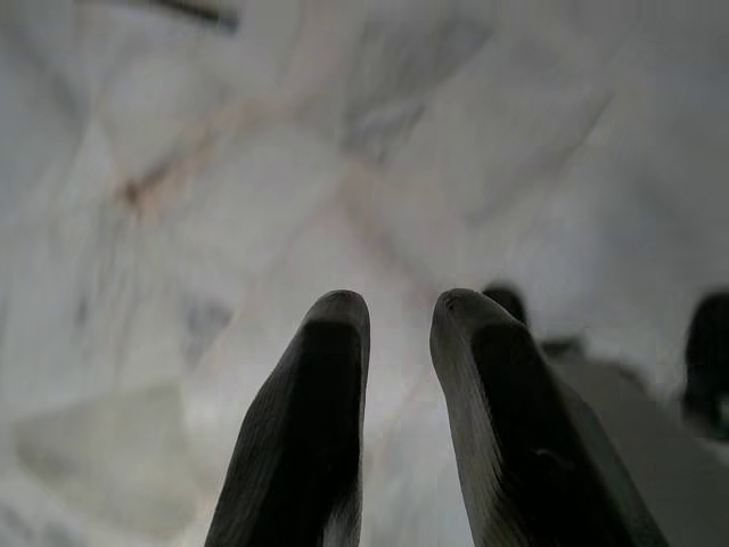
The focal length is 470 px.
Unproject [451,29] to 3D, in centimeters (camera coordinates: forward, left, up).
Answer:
(65.1, -11.8, 34.4)

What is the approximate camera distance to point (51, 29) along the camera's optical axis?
2.721ft

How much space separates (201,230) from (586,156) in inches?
22.92

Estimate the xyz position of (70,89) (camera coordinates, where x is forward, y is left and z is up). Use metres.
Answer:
(0.823, 0.533, 0.327)

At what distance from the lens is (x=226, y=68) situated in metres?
0.765

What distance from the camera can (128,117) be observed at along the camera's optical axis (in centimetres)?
80.1

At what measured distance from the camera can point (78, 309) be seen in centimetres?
80.5

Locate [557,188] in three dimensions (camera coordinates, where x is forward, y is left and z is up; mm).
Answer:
(627, -258, 114)

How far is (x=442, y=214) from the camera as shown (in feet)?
2.159

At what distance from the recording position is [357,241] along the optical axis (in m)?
0.684

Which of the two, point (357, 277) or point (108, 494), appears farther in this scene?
point (108, 494)

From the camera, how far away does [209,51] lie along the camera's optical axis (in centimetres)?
77.6

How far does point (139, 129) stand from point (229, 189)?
0.216m

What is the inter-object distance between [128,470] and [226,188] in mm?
520

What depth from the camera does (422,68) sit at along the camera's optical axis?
660mm

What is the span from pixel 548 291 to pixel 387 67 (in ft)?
1.284

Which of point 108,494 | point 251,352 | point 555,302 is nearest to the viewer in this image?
point 555,302

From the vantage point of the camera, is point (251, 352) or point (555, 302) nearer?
point (555, 302)

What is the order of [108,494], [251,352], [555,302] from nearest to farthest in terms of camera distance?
[555,302] < [251,352] < [108,494]

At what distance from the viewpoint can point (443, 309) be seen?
0.306 feet

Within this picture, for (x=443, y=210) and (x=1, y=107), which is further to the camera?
(x=1, y=107)

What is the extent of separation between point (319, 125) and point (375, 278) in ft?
0.804

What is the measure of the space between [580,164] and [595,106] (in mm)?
80
